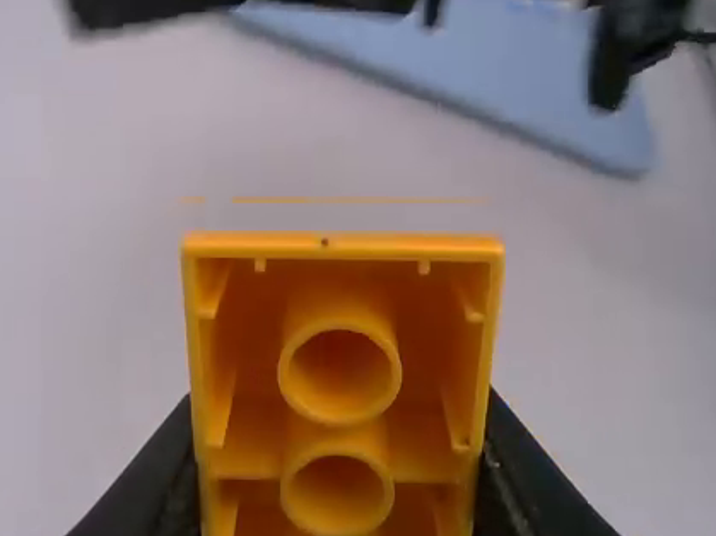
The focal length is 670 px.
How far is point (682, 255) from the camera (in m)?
0.473
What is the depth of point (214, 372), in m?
0.072
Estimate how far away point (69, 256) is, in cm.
33.1
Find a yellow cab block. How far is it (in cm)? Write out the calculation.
Pixel: (342, 347)
Opposite edges: (193, 408), (484, 408)
Size in the image = 484 - 193 = 291 px
True size ≈ 3.1 cm
Distance from the camera = focal length · true size / size in the image = 670 · 3.1 / 291 = 7.1 cm
